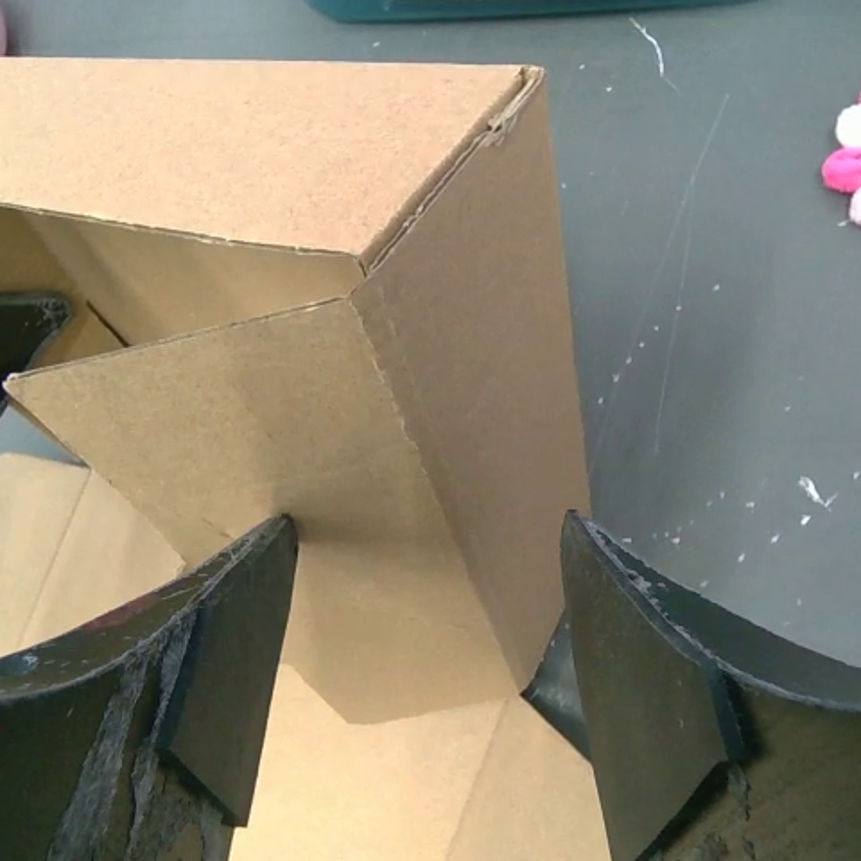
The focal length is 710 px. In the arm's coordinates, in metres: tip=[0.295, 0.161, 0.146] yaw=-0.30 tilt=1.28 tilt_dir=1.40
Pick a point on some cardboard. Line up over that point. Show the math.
Cardboard: pixel (320, 252)
Spot straight below the gripper: (442, 540)
Gap right in the image ~ 0.009 m, ignoring height (the point only appears left of the landing spot because of the viewpoint)
Gap up in the image ~ 0.027 m
Image right, in the arm's axes = (cos(yaw), sin(yaw)) = (cos(-0.30), sin(-0.30)) = (0.955, -0.296)
Image up, in the arm's axes = (-sin(yaw), cos(yaw)) = (0.296, 0.955)
Move = gap right * image right + gap up * image up = 0.009 * (0.955, -0.296) + 0.027 * (0.296, 0.955) = (0.017, 0.023) m
New position = tip + move = (0.295, 0.161) + (0.017, 0.023) = (0.312, 0.184) m
Length of the move = sqrt(0.017**2 + 0.023**2) = 0.029 m
Already lined up (within 0.02 m)? 0.029 >= 0.02, so no
